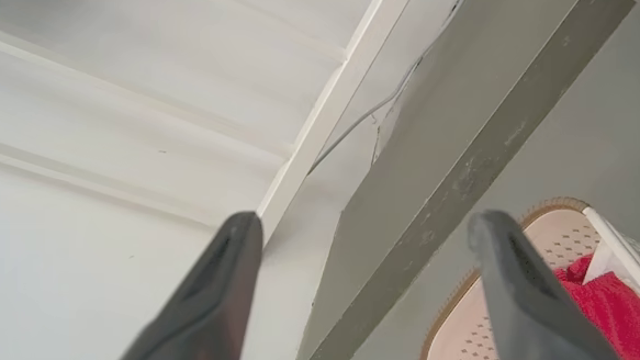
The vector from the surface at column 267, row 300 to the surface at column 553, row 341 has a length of 102.4 cm.
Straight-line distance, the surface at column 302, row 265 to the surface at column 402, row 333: 28.6 cm.
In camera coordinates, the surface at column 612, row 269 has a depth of 49.1 cm.
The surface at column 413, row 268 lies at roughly 90.2 cm from the camera.
